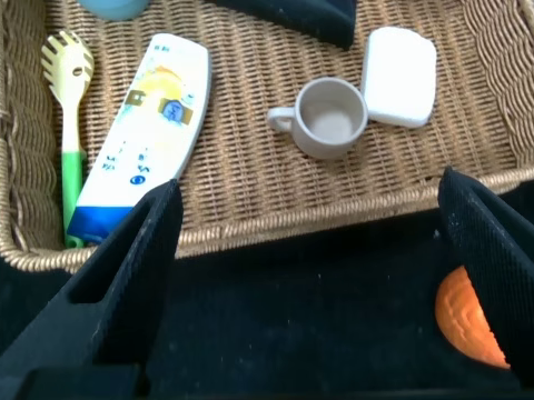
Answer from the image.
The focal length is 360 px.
width of the white cup seen at (324, 122): 5.6cm.
the white cup seen at (324, 122) / the white soap-like block seen at (401, 55) distance: 8.4cm.
the white soap-like block seen at (401, 55) - width: 6.2cm.
the white soap-like block seen at (401, 55) camera depth: 29.6cm.
